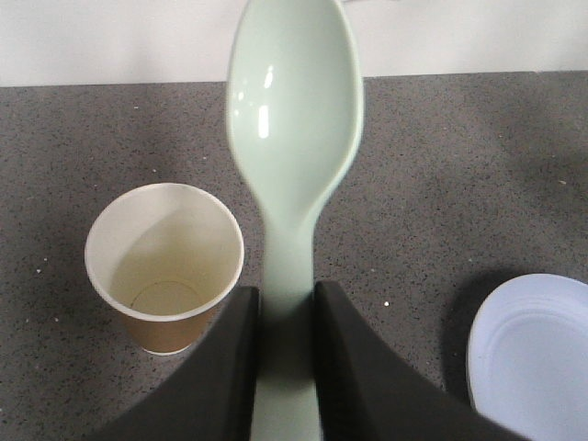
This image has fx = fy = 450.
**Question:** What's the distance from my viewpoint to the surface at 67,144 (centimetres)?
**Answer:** 42.6 centimetres

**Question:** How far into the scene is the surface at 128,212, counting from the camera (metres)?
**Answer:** 0.274 metres

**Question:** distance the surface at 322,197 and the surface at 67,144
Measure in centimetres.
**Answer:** 38.1 centimetres

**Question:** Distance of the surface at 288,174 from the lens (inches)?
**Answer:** 4.6 inches

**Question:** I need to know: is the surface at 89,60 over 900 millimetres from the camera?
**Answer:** no

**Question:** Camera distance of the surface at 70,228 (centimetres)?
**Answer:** 38.2 centimetres

